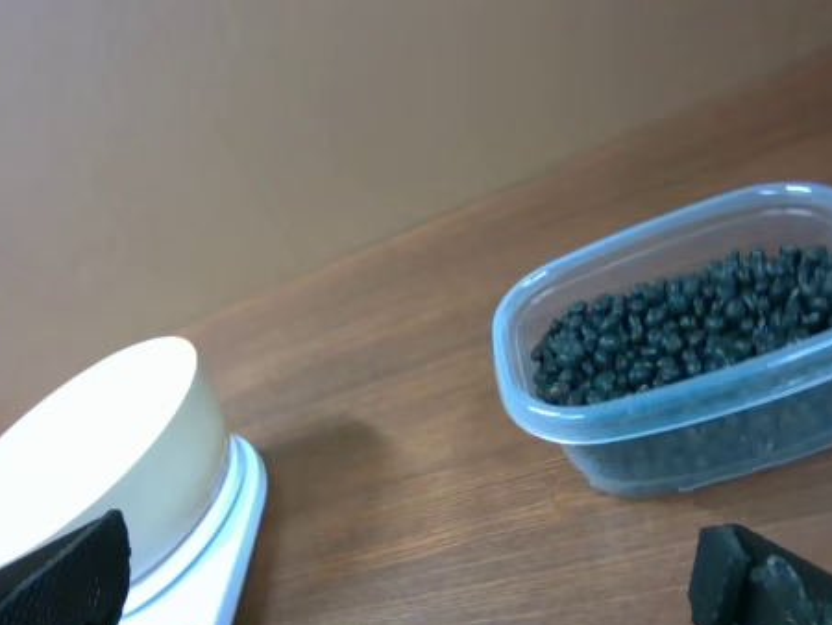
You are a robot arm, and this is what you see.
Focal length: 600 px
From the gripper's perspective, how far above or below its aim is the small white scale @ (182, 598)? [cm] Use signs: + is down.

18.3

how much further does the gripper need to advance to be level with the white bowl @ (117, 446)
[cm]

26.3

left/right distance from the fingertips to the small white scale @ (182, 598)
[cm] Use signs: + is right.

-12.5

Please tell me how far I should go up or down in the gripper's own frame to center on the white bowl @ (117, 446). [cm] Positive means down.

16.8

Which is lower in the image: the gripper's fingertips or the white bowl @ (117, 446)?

the gripper's fingertips

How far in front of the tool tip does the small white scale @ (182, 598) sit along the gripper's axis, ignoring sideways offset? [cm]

15.2

